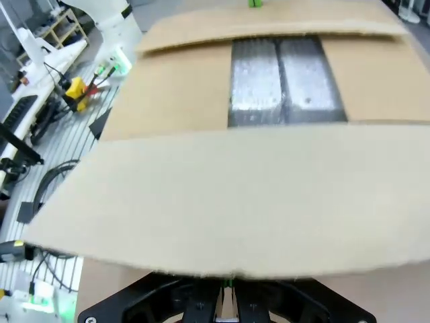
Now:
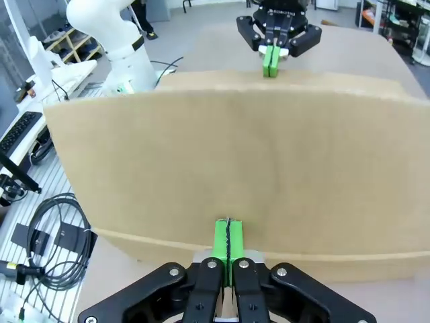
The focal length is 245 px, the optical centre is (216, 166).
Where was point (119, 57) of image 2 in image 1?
[109, 26]
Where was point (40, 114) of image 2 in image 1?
[36, 96]
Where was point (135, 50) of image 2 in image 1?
[124, 17]
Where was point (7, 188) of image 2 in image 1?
[9, 169]
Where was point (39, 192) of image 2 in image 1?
[42, 164]
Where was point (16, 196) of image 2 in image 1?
[19, 176]
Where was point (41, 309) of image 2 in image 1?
[52, 281]
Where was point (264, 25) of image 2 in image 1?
out of view
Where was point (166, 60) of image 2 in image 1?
hidden
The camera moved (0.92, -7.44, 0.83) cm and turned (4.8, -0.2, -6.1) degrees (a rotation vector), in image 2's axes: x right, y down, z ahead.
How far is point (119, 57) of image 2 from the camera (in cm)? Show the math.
Match in image 1: (109, 26)
Lens distortion: too large to triangulate
Depth ≈ 58.4 cm
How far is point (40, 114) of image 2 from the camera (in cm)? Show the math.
Match in image 1: (36, 96)
Lens distortion: too large to triangulate
Depth ≈ 70.1 cm
